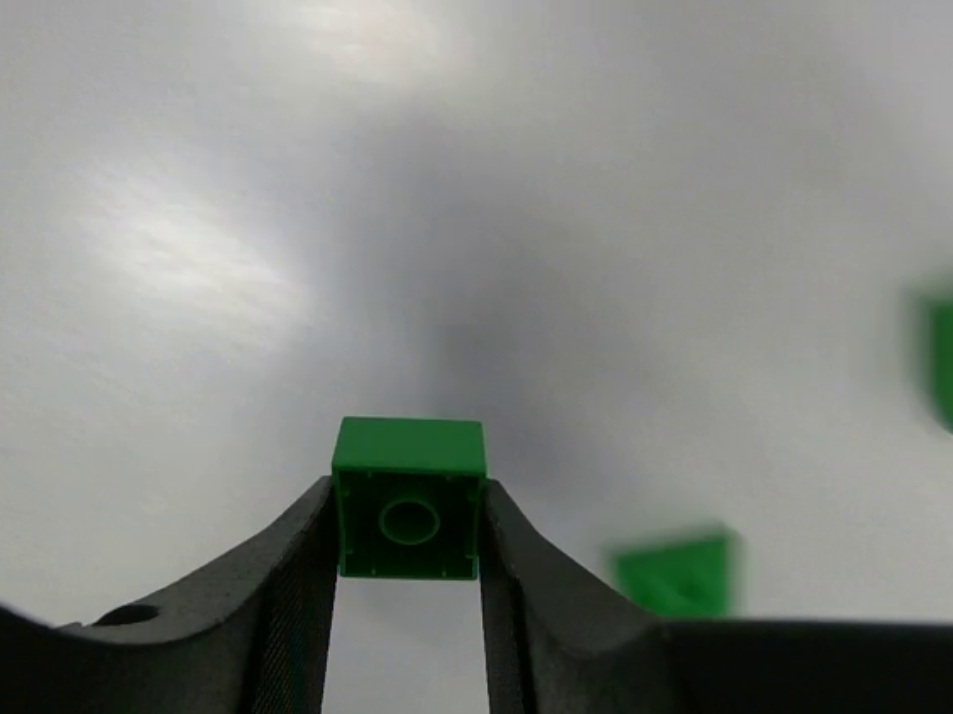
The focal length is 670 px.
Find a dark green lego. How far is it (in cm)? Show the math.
Pixel: (410, 477)
Endpoints: (405, 578), (410, 421)
Apparent span = sqrt((410 - 405)**2 + (578 - 421)**2) = 157 px
True span ~ 3.5 cm
Distance = focal length * true span / apparent span = 670 * 3.5 / 157 = 14.9 cm
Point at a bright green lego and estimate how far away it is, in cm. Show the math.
Pixel: (681, 576)
Endpoints: (613, 572), (732, 572)
Apparent span = 732 - 613 = 119 px
True span ~ 4.2 cm
Distance = focal length * true span / apparent span = 670 * 4.2 / 119 = 23.6 cm
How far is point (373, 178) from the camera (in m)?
0.182
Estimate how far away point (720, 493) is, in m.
0.232
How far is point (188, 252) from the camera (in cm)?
18.6
